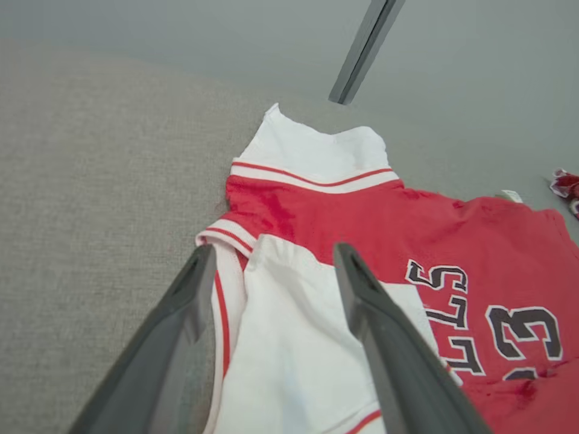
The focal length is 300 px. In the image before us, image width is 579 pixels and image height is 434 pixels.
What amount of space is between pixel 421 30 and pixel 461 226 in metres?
0.55

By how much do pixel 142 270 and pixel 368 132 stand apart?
0.24 m

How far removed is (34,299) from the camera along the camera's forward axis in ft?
0.48

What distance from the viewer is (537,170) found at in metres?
0.49

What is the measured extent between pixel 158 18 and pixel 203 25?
0.271ft

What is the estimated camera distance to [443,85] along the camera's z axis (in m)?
0.74

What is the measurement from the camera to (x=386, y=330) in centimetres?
6.9

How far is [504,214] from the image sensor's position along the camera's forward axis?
314mm

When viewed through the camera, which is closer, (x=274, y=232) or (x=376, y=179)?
(x=274, y=232)

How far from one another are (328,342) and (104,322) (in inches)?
4.85

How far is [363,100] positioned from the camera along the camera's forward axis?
0.75m

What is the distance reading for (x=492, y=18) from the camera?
629 millimetres

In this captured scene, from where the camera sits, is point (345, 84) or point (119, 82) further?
point (345, 84)

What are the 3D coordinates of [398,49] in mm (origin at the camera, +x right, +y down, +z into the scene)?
(242, -370, 666)

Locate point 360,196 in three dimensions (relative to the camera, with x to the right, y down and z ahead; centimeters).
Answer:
(6.1, -1.7, 25.8)

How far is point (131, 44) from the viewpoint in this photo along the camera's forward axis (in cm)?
57.7

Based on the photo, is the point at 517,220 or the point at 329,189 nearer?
the point at 329,189

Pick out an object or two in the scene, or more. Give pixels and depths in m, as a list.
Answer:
- jersey [380, 242]: 0.235 m
